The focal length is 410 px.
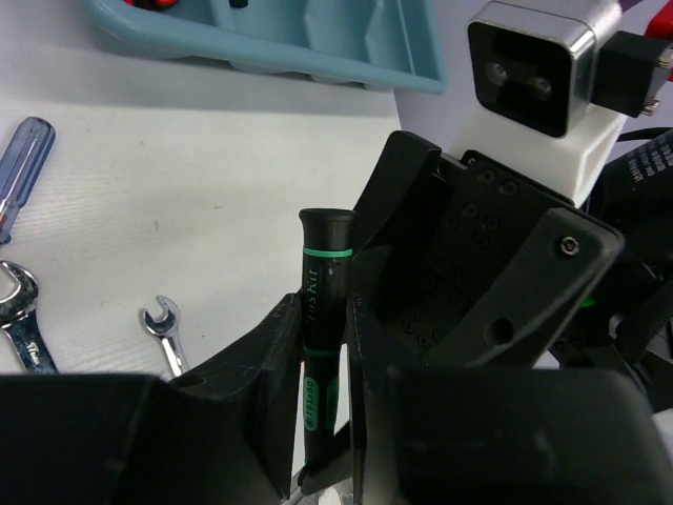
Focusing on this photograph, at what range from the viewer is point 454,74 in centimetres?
64.8

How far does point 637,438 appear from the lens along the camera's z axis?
0.03m

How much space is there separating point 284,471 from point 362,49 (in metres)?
0.53

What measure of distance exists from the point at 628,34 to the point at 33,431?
0.530 feet

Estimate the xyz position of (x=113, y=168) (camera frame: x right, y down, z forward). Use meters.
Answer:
(-0.165, -0.065, 0.297)

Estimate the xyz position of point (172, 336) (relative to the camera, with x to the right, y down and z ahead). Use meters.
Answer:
(-0.129, 0.060, 0.317)

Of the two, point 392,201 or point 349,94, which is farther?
point 349,94

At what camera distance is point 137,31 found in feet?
0.75

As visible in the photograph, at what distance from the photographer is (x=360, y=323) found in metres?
0.11

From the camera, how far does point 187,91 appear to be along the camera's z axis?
355 millimetres

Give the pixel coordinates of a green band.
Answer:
(328, 254)

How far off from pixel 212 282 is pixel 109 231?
3.65 inches

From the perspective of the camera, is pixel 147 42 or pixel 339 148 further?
pixel 339 148

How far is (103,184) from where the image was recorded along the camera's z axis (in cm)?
29.1

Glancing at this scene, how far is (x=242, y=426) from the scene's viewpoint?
0.168 feet

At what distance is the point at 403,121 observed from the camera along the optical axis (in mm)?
703

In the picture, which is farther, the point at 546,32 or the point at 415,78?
the point at 415,78

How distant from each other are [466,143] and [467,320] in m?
0.07
